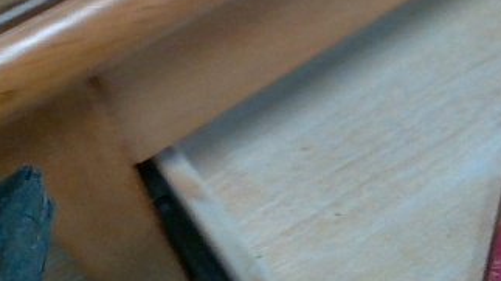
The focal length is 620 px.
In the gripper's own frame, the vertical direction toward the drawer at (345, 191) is down.
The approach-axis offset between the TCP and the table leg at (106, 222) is 0.093 m.
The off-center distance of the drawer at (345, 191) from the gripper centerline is 0.050 m to the right.
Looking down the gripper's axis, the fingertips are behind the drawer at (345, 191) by 0.175 m.
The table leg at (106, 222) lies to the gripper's left.
